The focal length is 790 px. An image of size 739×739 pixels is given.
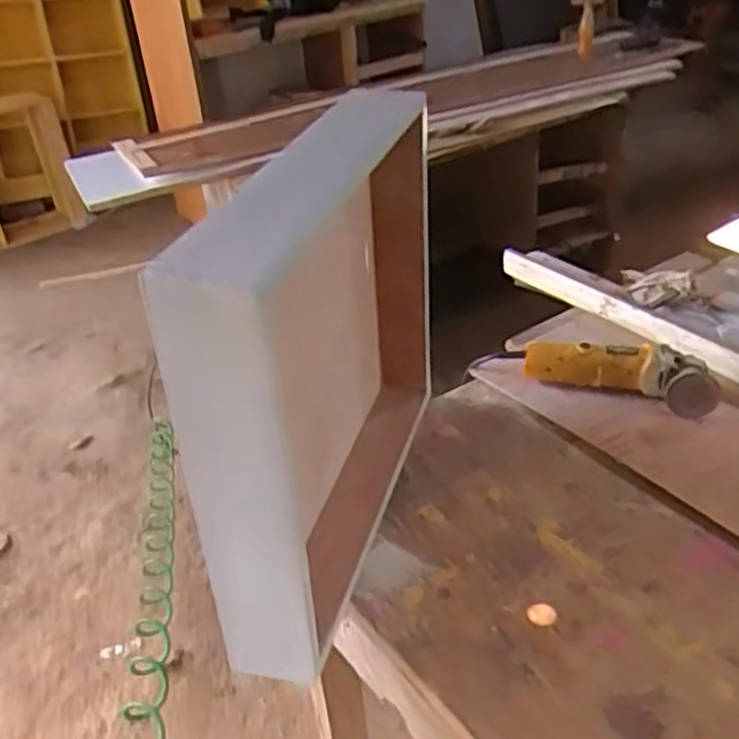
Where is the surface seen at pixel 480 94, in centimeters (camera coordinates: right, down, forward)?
(36.1, -89.2, 255.3)

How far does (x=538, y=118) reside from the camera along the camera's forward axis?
265.2 cm

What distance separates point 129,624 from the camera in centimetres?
181.8

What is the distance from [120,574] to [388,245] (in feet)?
4.213

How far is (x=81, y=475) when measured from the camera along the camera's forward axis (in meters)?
2.241

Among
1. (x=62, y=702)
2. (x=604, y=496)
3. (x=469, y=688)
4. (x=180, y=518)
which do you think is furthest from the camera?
(x=180, y=518)

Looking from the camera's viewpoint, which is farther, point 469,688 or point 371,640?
point 371,640

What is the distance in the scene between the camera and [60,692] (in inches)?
67.58

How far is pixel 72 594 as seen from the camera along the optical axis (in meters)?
1.902

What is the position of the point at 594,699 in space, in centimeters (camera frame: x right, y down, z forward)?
(22.5, 33.0, 78.5)

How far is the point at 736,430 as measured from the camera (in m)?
1.090

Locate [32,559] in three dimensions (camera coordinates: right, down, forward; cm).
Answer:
(-85.9, 48.6, 200.6)

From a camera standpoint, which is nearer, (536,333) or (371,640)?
(371,640)

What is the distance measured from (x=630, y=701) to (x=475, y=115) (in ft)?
6.908

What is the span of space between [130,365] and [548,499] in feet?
6.339

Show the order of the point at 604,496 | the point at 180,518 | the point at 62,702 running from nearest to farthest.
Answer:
the point at 604,496, the point at 62,702, the point at 180,518

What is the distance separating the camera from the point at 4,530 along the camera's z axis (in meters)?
2.093

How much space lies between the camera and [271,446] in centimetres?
64.9

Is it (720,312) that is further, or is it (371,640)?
(720,312)

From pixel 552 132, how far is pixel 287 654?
2.326 meters

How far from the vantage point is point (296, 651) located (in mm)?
774

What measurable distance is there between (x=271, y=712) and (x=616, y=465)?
1.034 meters

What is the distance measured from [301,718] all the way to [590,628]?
1.026m
